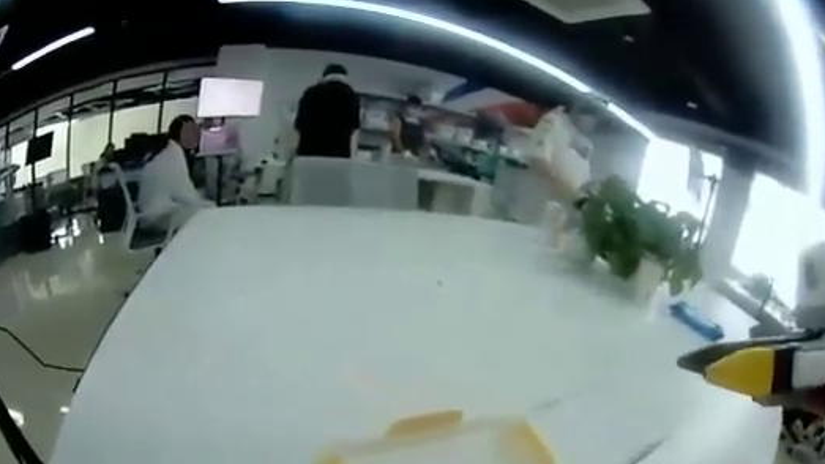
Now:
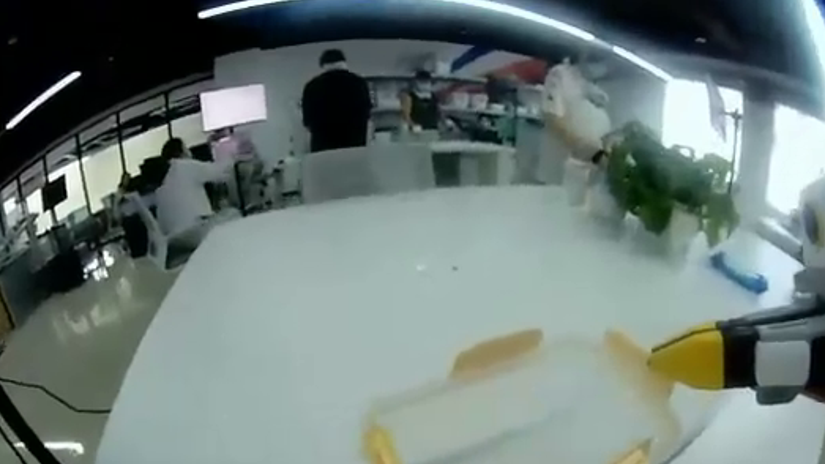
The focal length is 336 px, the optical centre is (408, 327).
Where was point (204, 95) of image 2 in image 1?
[205, 80]
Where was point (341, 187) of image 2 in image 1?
[328, 195]
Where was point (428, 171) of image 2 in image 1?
[412, 193]
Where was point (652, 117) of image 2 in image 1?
[629, 173]
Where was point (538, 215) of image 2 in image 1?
[513, 250]
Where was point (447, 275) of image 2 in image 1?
[430, 290]
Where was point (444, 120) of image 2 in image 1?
[427, 148]
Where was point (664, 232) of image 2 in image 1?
[631, 279]
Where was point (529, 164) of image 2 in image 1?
[505, 203]
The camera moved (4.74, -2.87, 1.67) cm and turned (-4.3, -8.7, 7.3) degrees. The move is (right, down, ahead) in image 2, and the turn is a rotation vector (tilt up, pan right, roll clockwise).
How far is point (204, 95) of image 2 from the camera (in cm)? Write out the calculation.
Match in image 1: (205, 80)
Lens distortion: too large to triangulate
Depth ≈ 155.6 cm
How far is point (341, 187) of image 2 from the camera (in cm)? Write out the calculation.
Match in image 1: (328, 195)
Lens distortion: too large to triangulate
Depth ≈ 93.9 cm
